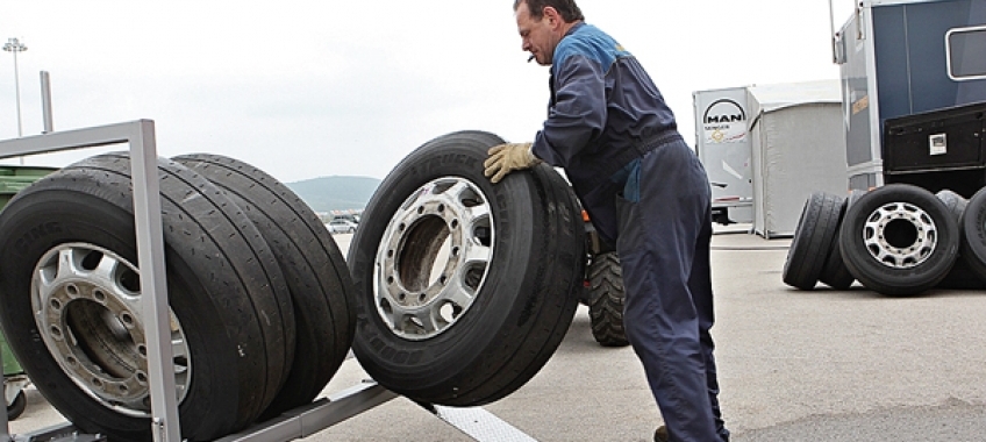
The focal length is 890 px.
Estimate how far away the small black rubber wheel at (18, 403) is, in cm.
498.4
